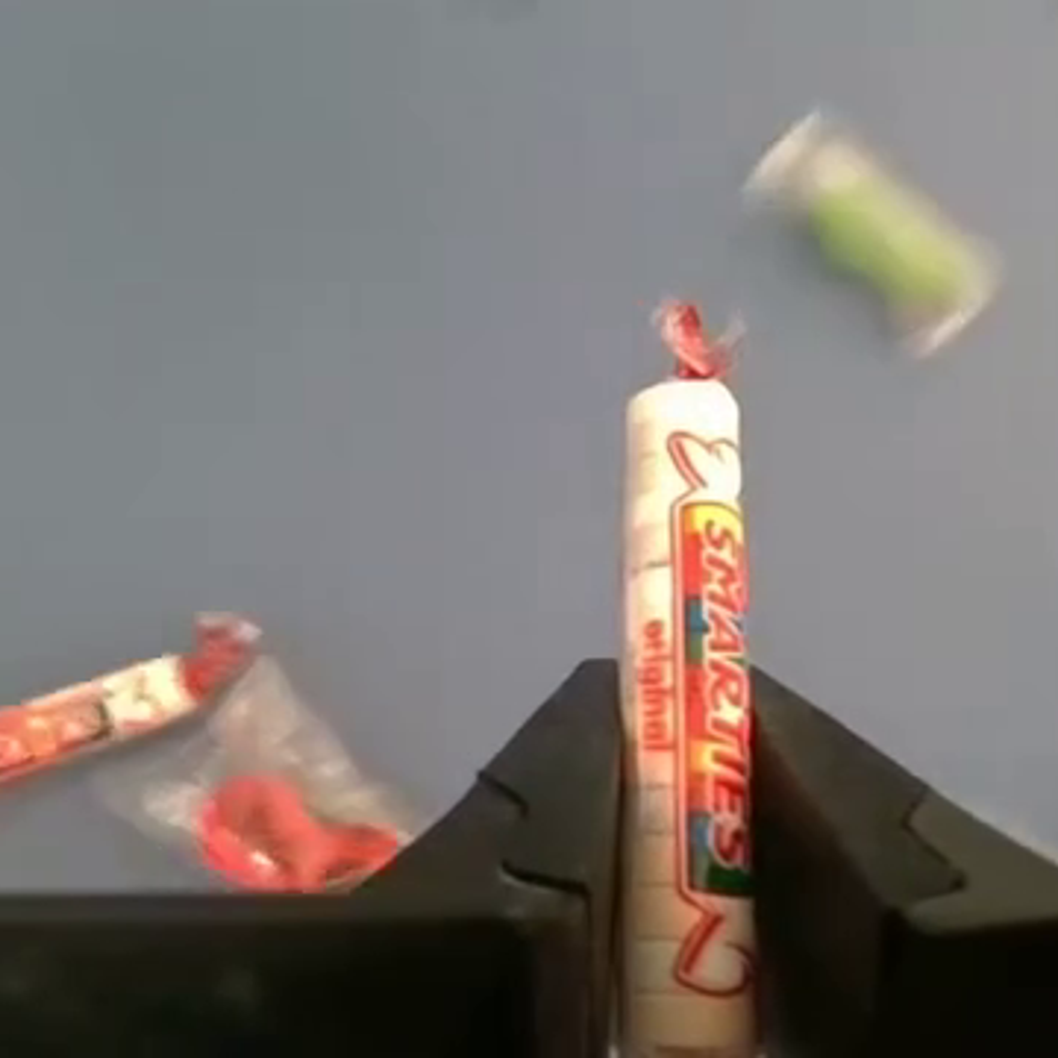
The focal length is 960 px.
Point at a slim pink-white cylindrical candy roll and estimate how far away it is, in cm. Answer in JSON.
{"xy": [686, 1003], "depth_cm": 7.5}
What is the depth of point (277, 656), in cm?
19.0
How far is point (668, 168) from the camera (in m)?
0.257
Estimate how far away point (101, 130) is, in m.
0.217
